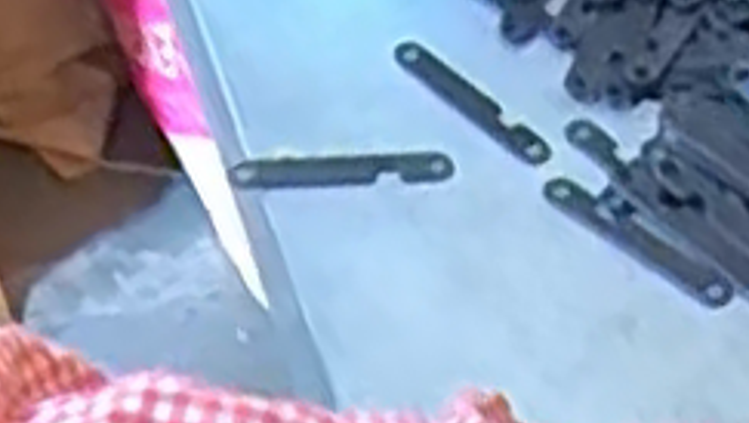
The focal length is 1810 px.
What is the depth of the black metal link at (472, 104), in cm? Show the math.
Edges: (396, 45), (547, 161)
Actual size ≈ 4.8 cm
Apparent size = √((547 - 396)² + (161 - 45)²) = 190 px
Depth = focal length · actual size / apparent size = 1810 · 4.8 / 190 = 45.7 cm
